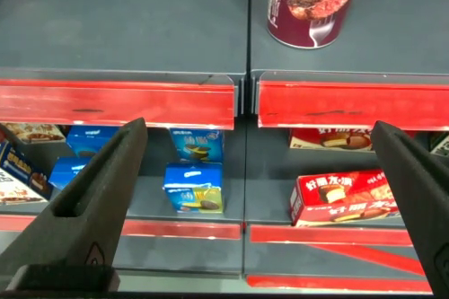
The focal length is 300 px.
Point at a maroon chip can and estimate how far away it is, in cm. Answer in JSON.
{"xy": [308, 3], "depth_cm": 22.3}
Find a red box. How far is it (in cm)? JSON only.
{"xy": [334, 197], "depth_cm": 49.6}
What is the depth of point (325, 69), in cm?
24.1
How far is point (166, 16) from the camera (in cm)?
28.3
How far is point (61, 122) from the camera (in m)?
0.262
